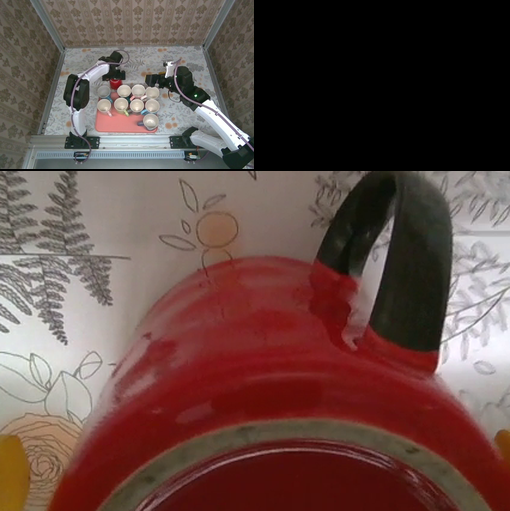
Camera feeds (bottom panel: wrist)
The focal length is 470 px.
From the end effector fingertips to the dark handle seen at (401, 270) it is 1.8 inches.
